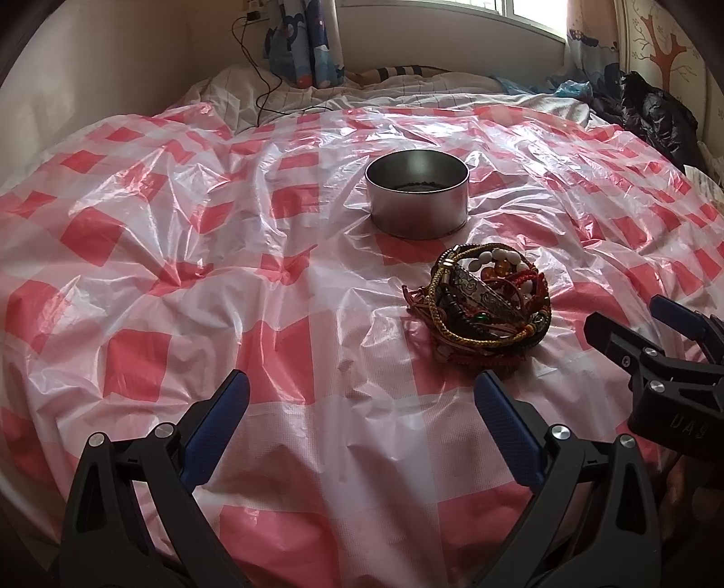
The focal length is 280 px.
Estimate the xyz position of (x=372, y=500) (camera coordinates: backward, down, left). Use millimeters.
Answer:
(-93, 86, -5)

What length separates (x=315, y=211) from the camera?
27.9 centimetres

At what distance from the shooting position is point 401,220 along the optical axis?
0.754ft

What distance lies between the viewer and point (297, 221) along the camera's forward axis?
0.27m

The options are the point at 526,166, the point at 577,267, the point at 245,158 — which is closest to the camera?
the point at 577,267

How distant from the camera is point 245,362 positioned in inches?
5.56

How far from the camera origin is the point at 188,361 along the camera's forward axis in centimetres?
14.8

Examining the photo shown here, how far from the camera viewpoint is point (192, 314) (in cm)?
17.1

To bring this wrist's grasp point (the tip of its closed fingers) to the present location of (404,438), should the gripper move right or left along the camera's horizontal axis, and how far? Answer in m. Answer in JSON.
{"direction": "right", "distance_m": 0.020}

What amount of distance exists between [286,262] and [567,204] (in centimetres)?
32.8

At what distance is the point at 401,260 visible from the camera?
210 mm

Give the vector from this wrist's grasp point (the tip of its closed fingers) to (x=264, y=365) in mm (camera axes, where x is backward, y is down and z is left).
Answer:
(-5, 2, 49)

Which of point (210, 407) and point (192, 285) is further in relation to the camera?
point (192, 285)

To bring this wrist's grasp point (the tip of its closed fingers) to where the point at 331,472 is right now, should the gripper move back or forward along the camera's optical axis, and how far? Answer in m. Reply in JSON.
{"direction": "back", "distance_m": 0.032}

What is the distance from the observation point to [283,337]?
0.494 ft

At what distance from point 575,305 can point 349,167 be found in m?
0.30

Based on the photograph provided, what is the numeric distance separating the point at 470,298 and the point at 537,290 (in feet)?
0.14

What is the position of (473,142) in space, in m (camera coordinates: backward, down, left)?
(-0.383, -0.250, -0.187)

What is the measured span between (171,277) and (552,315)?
1.031 feet

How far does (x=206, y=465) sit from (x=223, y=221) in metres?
0.27

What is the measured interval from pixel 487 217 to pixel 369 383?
0.20 meters

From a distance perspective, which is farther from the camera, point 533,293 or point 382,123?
point 382,123

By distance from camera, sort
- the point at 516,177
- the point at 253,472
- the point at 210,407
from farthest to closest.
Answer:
1. the point at 516,177
2. the point at 253,472
3. the point at 210,407

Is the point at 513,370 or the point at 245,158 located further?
the point at 245,158

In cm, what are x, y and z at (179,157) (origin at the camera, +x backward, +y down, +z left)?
(-30.4, -19.7, 25.8)

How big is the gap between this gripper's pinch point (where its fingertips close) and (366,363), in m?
0.007

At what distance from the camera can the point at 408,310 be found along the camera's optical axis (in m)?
0.17
